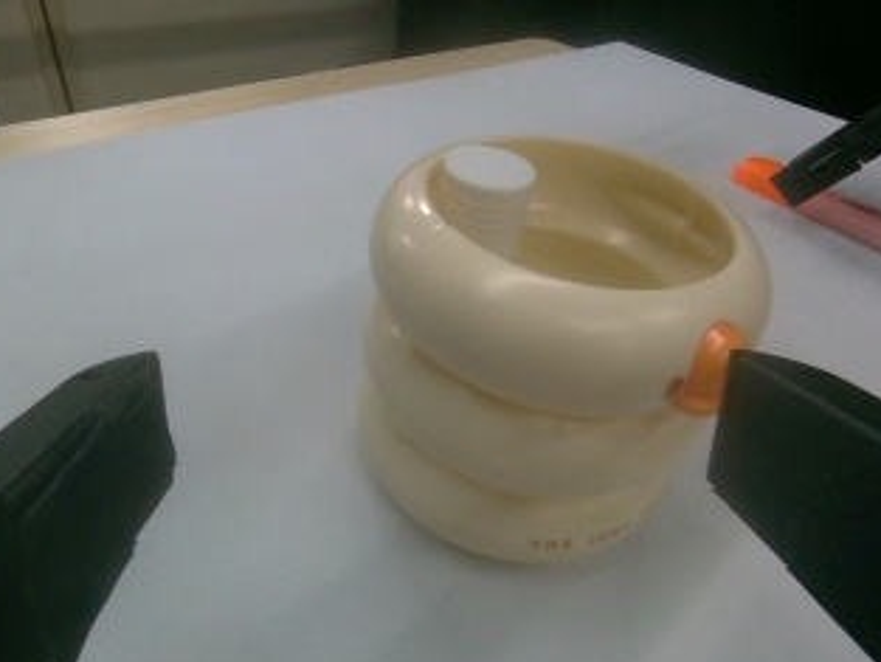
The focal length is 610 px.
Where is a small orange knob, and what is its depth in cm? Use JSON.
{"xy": [707, 370], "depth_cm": 12.8}
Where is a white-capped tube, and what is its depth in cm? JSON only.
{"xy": [488, 192], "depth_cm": 16.1}
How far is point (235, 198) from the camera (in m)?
0.338
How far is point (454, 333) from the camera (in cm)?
13.9
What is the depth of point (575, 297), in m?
0.129
